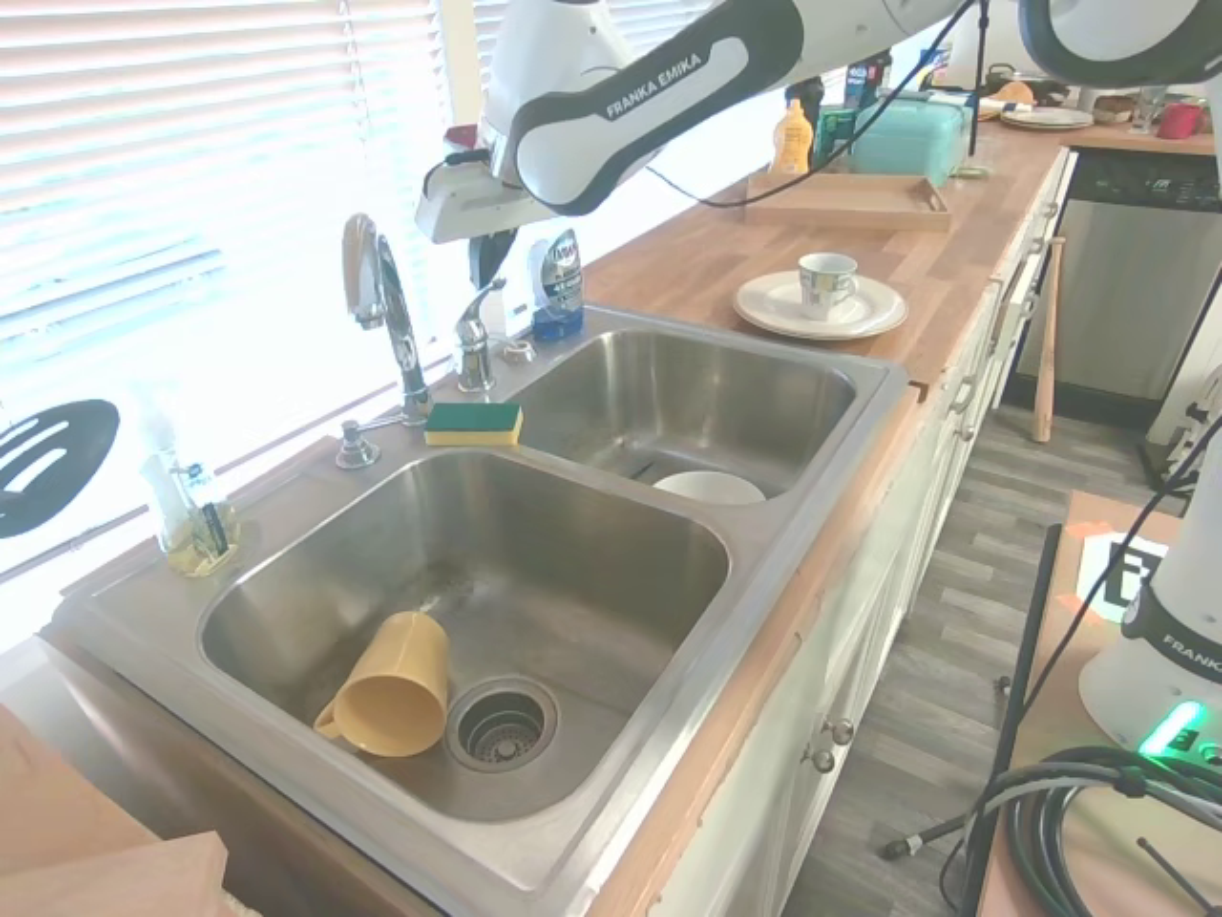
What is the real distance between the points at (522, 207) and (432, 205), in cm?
11.0
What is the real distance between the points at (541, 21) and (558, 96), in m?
0.089
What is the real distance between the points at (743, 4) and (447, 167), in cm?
32.5
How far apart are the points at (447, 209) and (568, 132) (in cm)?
19.7
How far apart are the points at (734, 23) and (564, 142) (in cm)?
15.2
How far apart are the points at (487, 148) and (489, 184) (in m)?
0.035
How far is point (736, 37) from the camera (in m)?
0.523
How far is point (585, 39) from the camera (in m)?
0.646
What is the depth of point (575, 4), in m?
0.628
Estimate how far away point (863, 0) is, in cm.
50.8
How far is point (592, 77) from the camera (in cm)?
64.3
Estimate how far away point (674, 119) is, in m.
0.565
